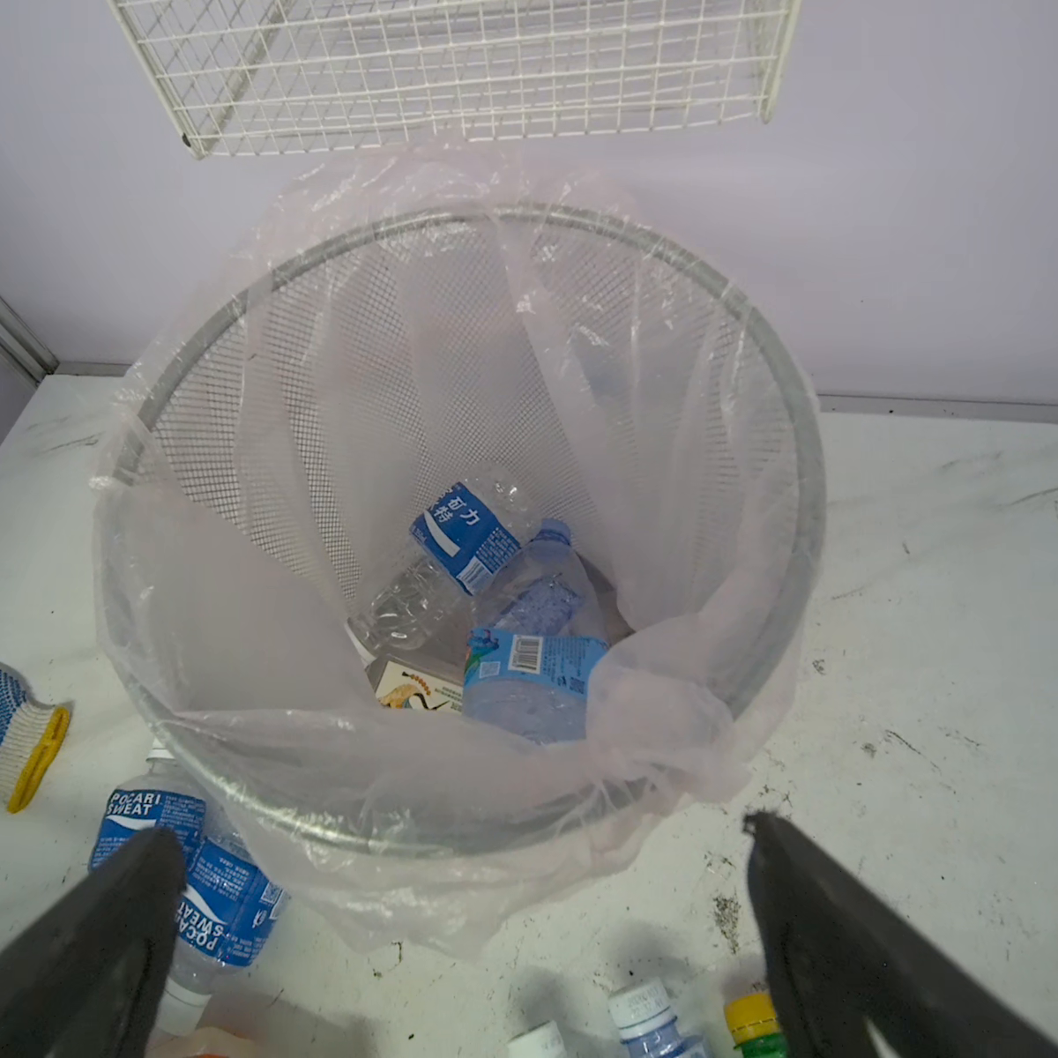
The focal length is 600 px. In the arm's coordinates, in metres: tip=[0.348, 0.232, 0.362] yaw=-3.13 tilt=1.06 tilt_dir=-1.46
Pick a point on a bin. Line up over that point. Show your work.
Bin: pixel (801, 512)
Where the gripper would land: (493, 879)
Offset right in the image ≈ 0.102 m
Offset up in the image ≈ 0.092 m
Image right, in the arm's axes = (cos(yaw), sin(yaw)) = (cos(-3.13), sin(-3.13)) = (-1.000, -0.012)
Image up, in the arm's axes = (-sin(yaw), cos(yaw)) = (0.012, -1.000)
Move = offset right · image right + offset up · image up = 0.102 · (-1.000, -0.012) + 0.092 · (0.012, -1.000) = (-0.101, -0.093) m
Target = tip + move = (0.348, 0.232) + (-0.101, -0.093) = (0.247, 0.139) m
Distance to move = √((-0.101)² + (-0.093)²) = 0.137 m
Lined up before moving (within 0.02 m)? 0.137 ≥ 0.02, so no
